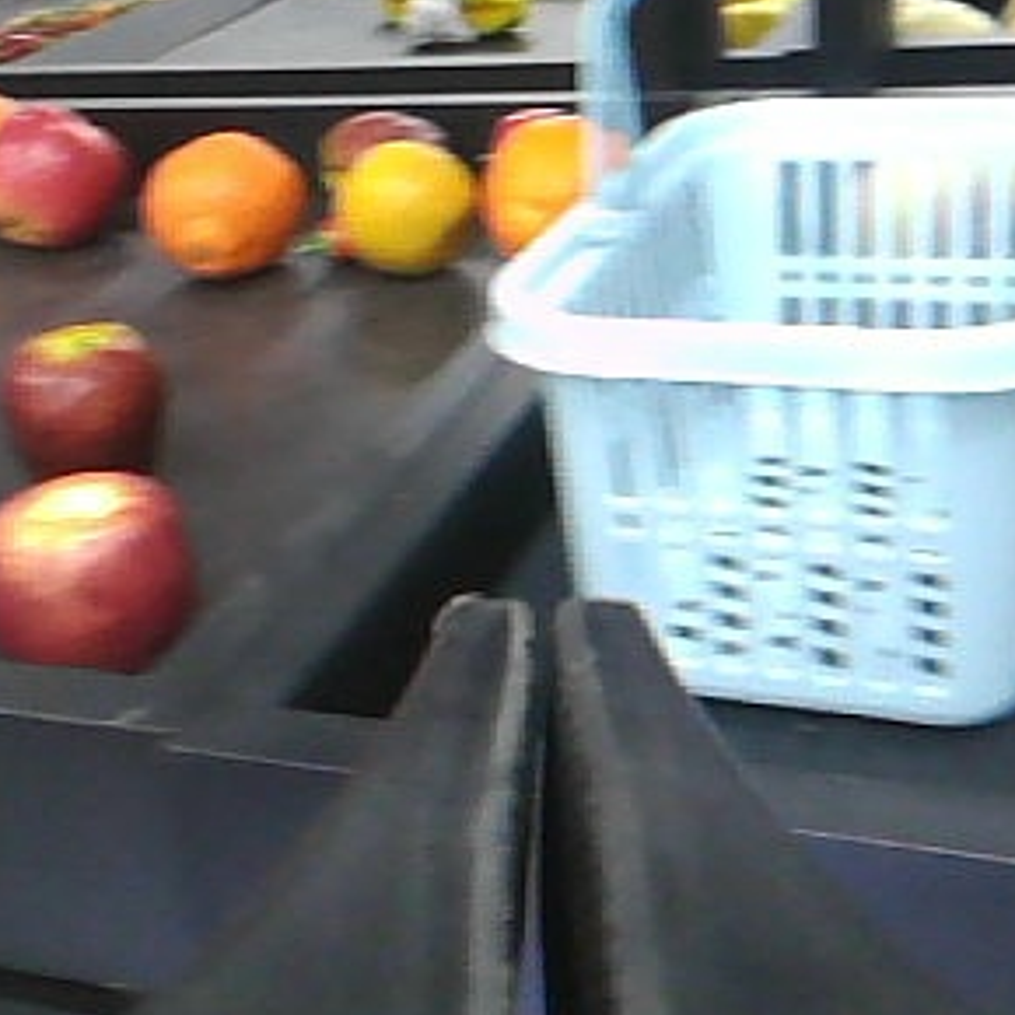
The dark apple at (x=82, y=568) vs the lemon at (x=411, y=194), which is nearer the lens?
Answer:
Should be the dark apple.
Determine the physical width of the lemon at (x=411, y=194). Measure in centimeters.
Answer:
Looks like 8.3 cm.
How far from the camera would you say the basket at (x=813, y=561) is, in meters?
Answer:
Around 0.545 m.
